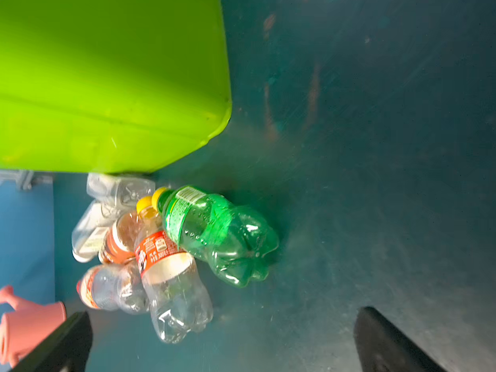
Which edge should a side-to-side scan start from, left or right, if the yellow cap at 145,203 is meant to come ahead of the green bottle at 224,234? left
Sorting the image centre and the yellow cap at 145,203 by x descending, which comes first, the object or the centre? the centre
If a grayscale depth render shows close things white and distant things black, which would be blacker, the yellow cap at 145,203 or the green bottle at 224,234? the yellow cap
